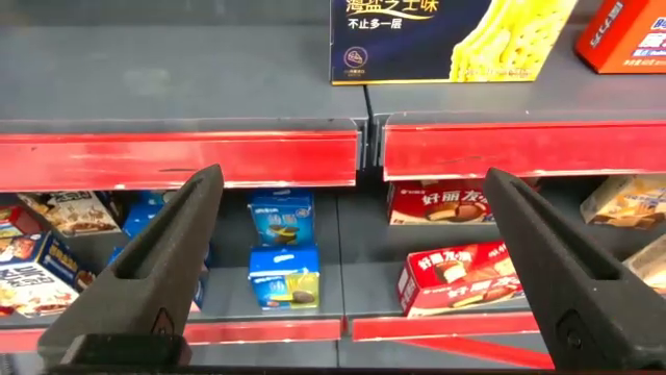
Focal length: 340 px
Please tell me the depth of the spot at pixel [594, 193] as seen from the camera. 647 millimeters, roughly.
Please determine how far apart the spot at pixel [594, 193] and the spot at pixel [514, 50] are. roughly 559 millimeters
Estimate the distance from the camera to the spot at pixel [21, 205]. Roughly 568 millimeters.
Estimate depth: the spot at pixel [25, 184]. Around 242 millimeters.
How much distance separates the camera from the spot at pixel [428, 89]? Maybe 256 millimeters.
Checking: how far is the spot at pixel [25, 184] from the spot at pixel [521, 82]? Close to 375 millimeters.
Tell me whether the spot at pixel [521, 82] is closer to the camera than the spot at pixel [187, 276]. (yes/no) No
